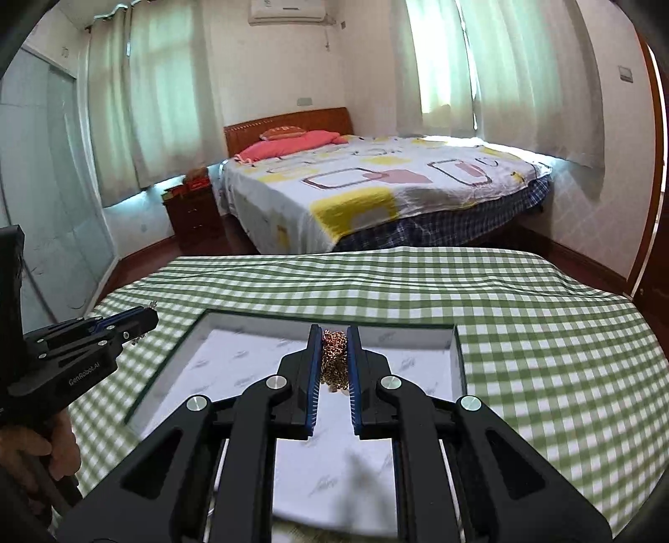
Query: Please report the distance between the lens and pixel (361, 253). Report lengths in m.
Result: It's about 0.507 m away.
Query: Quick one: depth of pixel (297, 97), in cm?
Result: 227.5 cm.
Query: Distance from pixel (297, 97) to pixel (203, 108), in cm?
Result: They're about 100.1 cm apart.
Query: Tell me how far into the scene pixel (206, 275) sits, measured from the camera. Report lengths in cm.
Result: 49.3 cm, roughly.
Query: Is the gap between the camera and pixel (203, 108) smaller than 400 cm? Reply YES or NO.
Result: YES
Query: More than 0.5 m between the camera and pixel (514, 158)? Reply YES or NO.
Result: YES
